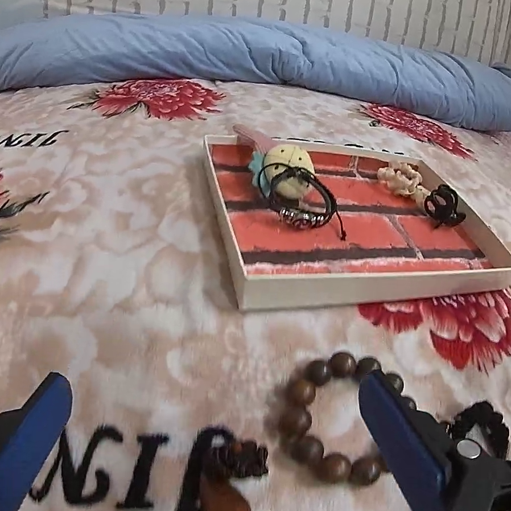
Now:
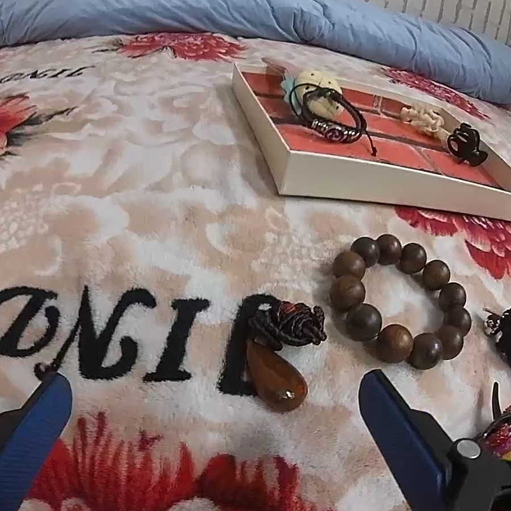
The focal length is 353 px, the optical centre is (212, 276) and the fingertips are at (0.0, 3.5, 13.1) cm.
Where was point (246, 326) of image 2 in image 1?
[200, 461]
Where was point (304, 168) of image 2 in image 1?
[262, 288]
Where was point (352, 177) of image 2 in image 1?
[311, 290]
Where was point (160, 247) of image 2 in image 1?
[125, 380]
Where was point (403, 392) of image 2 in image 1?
[340, 508]
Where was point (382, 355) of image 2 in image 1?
[322, 478]
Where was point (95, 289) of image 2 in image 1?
[71, 424]
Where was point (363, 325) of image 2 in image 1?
[306, 455]
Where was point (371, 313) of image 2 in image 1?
[313, 444]
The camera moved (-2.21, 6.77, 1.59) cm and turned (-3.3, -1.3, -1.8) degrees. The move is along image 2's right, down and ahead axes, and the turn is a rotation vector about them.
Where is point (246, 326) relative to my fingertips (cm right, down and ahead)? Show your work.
In image 1: (200, 461)
Lens distortion: too large to triangulate
Estimated depth ~ 17.0 cm
Right of the camera = (x - centre x) * depth / focal length = (246 - 212) * 17.0 / 353 = 1.6 cm
Down from the camera = (y - centre y) * depth / focal length = (326 - 276) * 17.0 / 353 = 2.4 cm
Offset = (right, down, depth) - fingertips = (1.6, 2.4, 17.0) - (0.0, 3.5, 13.1) = (1.6, -1.1, 3.9) cm
Between the fingers? no
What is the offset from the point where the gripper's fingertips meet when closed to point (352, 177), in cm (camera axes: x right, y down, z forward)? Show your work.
In image 1: (311, 290)
Lens distortion: too large to triangulate
Estimated depth ~ 22.7 cm
Right of the camera ~ 9.8 cm
Down from the camera ~ -7.0 cm
Offset = (right, down, depth) - fingertips = (9.8, -7.0, 22.7) - (0.0, 3.5, 13.1) = (9.8, -10.5, 9.6) cm
Between the fingers? no
